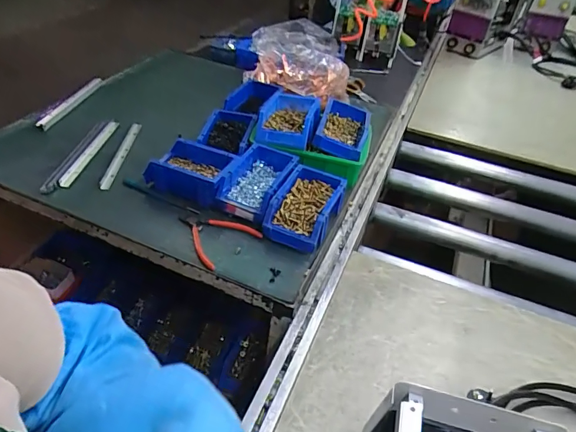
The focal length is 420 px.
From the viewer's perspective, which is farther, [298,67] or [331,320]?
[298,67]

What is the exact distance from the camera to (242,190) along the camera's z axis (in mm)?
811

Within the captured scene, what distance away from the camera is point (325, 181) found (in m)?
0.802

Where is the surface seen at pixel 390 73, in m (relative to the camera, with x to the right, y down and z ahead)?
(0.354, -0.492, 1.450)

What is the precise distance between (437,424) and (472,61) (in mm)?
1628

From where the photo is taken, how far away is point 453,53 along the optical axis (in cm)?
165.3

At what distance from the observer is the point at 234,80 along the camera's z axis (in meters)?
1.235

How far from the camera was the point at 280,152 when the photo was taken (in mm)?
862

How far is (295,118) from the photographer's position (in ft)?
3.030

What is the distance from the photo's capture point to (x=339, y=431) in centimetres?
52.9

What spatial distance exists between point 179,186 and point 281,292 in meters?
0.294

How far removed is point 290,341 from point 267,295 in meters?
0.079

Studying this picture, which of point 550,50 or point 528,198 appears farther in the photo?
point 550,50

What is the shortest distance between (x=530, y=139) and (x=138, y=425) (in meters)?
1.438

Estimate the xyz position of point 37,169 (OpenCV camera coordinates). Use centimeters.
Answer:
(-58.0, -10.9, 97.7)

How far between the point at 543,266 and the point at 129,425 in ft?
2.736

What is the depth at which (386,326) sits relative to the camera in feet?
2.175

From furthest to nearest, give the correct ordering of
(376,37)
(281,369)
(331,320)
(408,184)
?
(376,37)
(408,184)
(331,320)
(281,369)

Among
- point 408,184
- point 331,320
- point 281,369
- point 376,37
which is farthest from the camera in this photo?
point 376,37

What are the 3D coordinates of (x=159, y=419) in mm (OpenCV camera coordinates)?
(-79, 125, 258)

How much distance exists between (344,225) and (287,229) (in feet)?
0.508

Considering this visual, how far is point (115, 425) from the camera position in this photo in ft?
0.858

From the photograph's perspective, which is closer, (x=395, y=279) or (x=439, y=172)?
(x=395, y=279)
